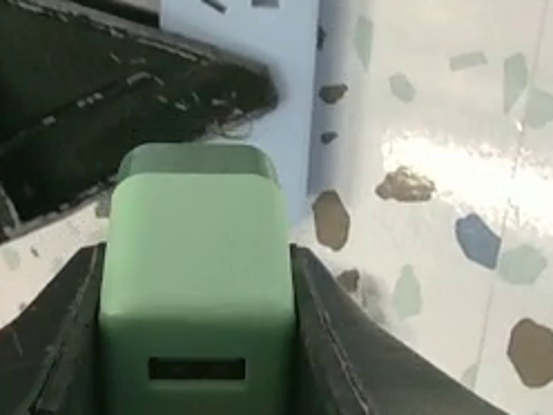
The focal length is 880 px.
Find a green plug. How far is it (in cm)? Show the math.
Location: (197, 284)
Endpoints: (101, 330), (295, 330)
Span in the image = 295 - 101 = 194 px
Real span ≈ 2.4 cm
Depth = focal length · real span / span in the image = 880 · 2.4 / 194 = 10.9 cm
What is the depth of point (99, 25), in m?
0.23
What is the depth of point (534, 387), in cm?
23.5
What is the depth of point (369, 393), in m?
0.08
